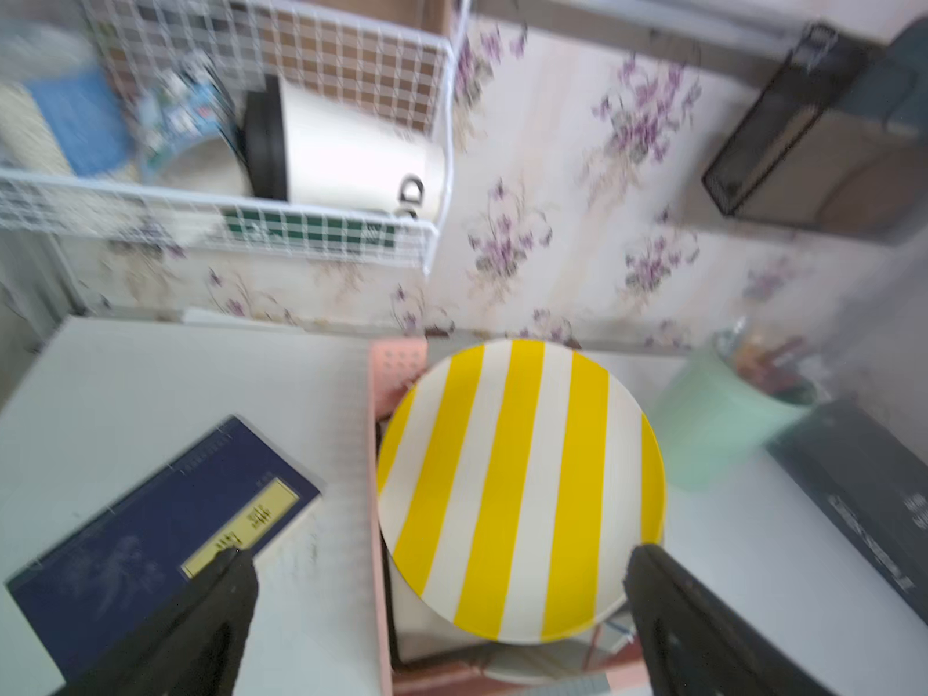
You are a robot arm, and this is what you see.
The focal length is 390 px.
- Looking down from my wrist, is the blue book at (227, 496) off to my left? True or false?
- true
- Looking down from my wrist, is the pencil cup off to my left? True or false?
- false
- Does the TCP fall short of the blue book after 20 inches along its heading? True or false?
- false
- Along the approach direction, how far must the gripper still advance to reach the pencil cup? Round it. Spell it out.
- ten inches
